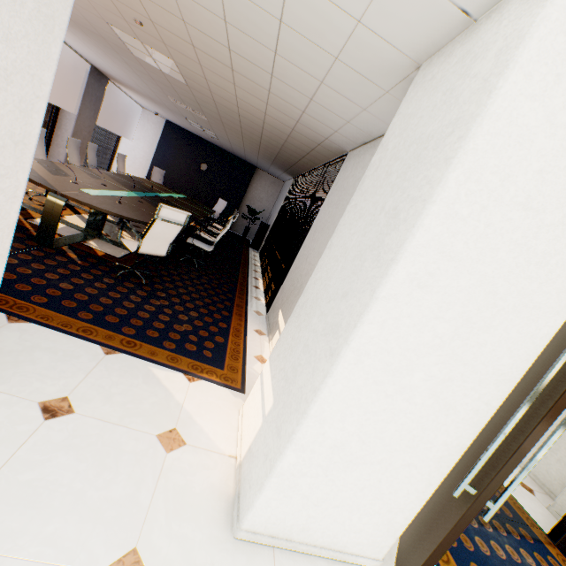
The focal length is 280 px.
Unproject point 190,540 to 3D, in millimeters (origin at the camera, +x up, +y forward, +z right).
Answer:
(-1360, 1493, -488)

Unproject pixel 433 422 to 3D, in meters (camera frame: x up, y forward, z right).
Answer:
(-0.75, 1.53, 0.81)

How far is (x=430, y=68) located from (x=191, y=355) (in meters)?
3.04

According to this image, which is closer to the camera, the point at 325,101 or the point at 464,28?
the point at 464,28

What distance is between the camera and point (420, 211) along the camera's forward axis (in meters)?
1.21

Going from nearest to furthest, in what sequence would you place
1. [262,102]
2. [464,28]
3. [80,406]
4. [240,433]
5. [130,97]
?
[464,28]
[80,406]
[240,433]
[262,102]
[130,97]

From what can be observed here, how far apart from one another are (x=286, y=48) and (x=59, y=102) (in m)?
8.70

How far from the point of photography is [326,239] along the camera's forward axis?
362cm

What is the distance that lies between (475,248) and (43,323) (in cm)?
317

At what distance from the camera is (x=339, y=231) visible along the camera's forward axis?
2070 millimetres

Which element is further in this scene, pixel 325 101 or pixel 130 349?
pixel 325 101

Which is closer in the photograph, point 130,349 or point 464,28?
point 464,28

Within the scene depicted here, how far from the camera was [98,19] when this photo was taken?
409 cm

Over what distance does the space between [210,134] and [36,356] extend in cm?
948

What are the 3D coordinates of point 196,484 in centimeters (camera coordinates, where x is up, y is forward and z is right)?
(-126, 178, -54)

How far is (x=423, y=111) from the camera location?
1586 mm

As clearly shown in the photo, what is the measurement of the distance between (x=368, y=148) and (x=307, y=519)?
3.75 m

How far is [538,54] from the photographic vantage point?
1.06 m

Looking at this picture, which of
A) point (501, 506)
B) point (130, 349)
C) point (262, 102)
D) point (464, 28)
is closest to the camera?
point (464, 28)

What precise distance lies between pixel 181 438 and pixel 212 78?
463cm

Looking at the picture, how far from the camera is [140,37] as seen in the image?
397 centimetres

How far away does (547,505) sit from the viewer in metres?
3.43

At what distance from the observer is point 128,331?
9.36 ft
